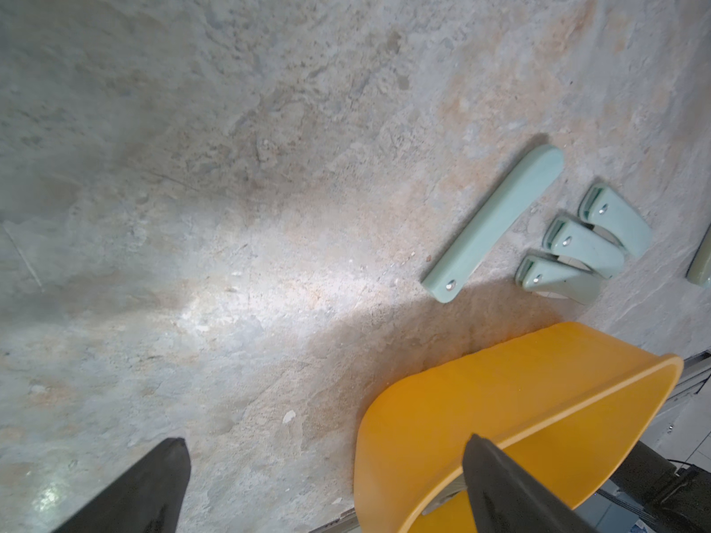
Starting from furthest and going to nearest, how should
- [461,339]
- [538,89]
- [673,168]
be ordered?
[673,168], [461,339], [538,89]

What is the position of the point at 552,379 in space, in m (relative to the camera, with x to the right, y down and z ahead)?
(0.118, 0.064, 0.190)

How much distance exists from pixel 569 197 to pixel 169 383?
0.25m

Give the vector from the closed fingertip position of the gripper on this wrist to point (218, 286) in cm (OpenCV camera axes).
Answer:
(-4.9, -4.6, 2.8)

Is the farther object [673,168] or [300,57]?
[673,168]

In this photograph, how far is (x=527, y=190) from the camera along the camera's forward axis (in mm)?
173

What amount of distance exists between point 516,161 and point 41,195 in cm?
20.6

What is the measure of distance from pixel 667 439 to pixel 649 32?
0.74 meters

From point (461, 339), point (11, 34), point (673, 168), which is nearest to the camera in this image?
point (11, 34)

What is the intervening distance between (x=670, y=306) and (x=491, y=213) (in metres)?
0.35

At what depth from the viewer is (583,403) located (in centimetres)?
17.0

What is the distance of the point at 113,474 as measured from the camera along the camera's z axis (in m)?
0.13

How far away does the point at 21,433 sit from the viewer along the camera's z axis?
0.343 feet

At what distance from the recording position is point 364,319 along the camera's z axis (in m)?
0.17

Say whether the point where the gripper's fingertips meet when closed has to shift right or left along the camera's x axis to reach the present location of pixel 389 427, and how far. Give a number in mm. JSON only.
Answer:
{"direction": "right", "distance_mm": 28}

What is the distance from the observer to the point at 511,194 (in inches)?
6.72

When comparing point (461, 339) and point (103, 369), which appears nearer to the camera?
point (103, 369)

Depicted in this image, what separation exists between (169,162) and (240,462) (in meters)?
0.15

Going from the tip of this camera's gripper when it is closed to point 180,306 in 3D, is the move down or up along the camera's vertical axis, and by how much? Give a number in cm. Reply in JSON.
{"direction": "up", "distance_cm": 3.9}

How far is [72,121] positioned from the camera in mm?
82

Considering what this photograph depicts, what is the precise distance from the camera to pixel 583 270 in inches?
9.26

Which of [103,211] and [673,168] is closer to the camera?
[103,211]

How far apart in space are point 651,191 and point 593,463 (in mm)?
215

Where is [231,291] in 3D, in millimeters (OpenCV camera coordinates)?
(-54, 10, 124)

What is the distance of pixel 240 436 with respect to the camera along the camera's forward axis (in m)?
0.16

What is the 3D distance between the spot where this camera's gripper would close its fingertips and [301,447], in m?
0.11

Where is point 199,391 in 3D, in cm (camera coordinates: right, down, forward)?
(-7.5, 5.6, 13.5)
